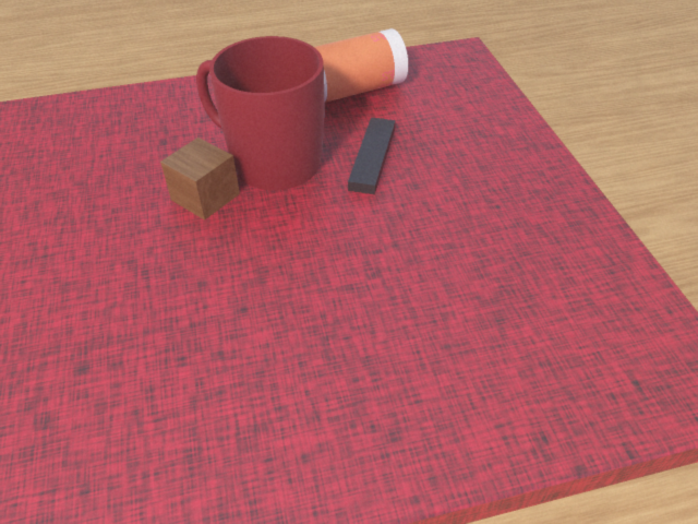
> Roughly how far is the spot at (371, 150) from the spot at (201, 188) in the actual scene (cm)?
16.1 centimetres.
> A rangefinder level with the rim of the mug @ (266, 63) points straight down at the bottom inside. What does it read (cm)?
9.7 centimetres.
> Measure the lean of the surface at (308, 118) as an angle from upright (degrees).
2°.
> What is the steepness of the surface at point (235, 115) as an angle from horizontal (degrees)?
89°.
